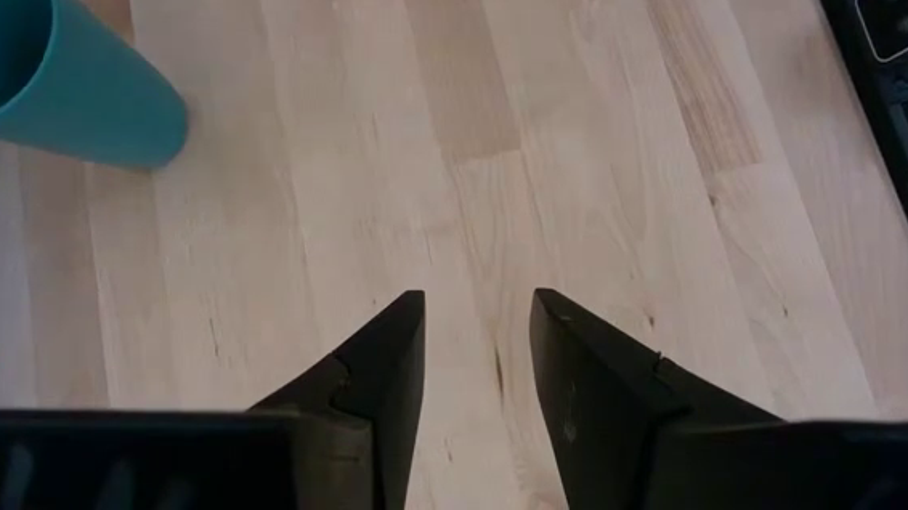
Give the along-axis distance from the fingertip plane to the teal-green cup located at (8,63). Use cm. Reply in plain English. The gripper's remaining advance to be level with the teal-green cup is 18.8 centimeters.
Left of the end effector or right of it, where's the teal-green cup? Reply in plain English. Relative to my fingers, the teal-green cup is on my left.
In this wrist-cam shot, should you move up or down to point straight at the teal-green cup? Reply in plain English. In the camera picture, the vertical way to aim at the teal-green cup is up.
